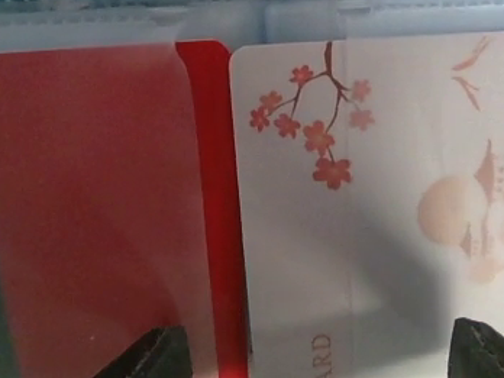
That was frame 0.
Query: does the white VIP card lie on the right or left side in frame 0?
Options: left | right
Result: right
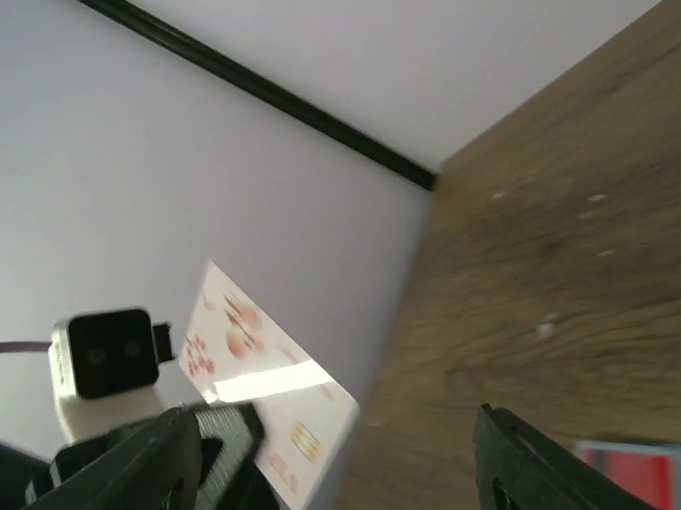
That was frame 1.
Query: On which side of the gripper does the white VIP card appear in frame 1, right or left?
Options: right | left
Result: left
